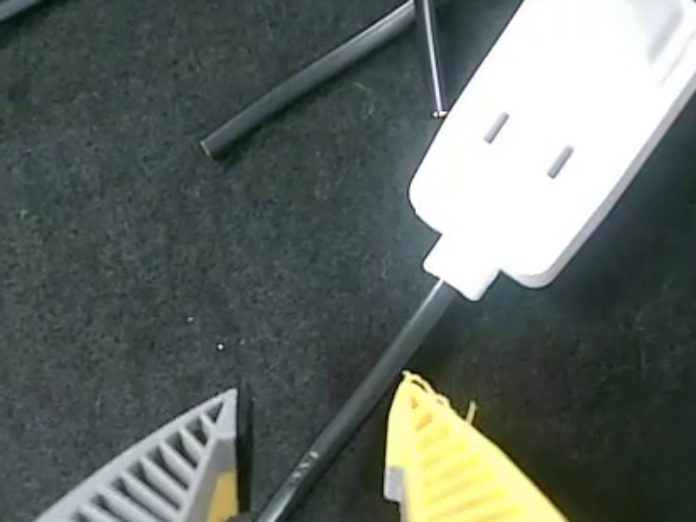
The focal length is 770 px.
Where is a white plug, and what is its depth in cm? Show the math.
Location: (598, 59)
Edge pixels: (487, 56), (653, 148)
Size in the image = sqrt((653 - 487)^2 + (148 - 56)^2) = 190 px
Actual size: about 3.0 cm
Distance = focal length * actual size / size in the image = 770 * 3.0 / 190 = 12.2 cm
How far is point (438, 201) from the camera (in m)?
0.134
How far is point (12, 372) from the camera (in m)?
0.176
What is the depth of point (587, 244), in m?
0.140
